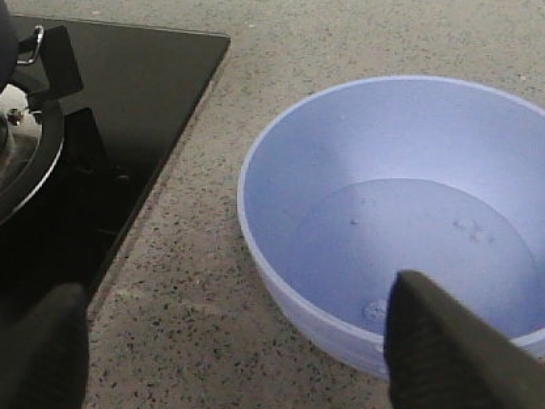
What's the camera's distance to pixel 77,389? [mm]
Approximately 105 mm

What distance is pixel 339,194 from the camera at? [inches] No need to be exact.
Approximately 13 in

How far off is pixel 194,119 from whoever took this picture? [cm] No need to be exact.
Approximately 41 cm

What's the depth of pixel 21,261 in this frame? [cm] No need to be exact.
Approximately 33 cm

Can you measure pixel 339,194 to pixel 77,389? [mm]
Approximately 243 mm

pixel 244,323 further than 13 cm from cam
Yes

